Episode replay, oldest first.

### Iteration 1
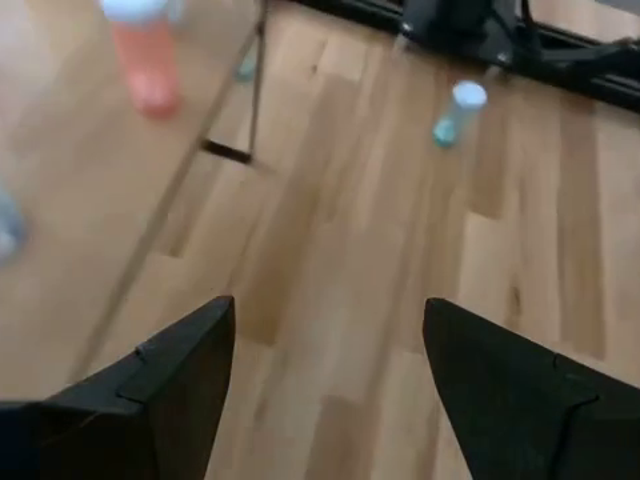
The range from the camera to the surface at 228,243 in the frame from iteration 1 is 0.350 m.

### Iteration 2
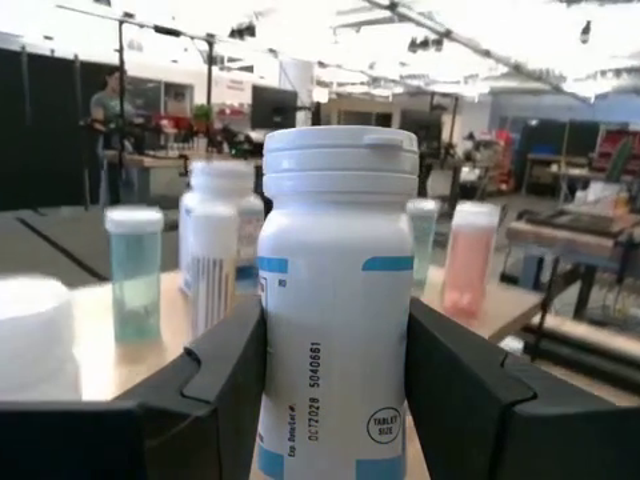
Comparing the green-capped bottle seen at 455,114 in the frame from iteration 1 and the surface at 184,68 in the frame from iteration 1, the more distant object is the green-capped bottle seen at 455,114 in the frame from iteration 1.
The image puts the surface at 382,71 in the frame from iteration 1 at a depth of 0.465 m.
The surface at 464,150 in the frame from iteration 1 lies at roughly 0.437 m from the camera.
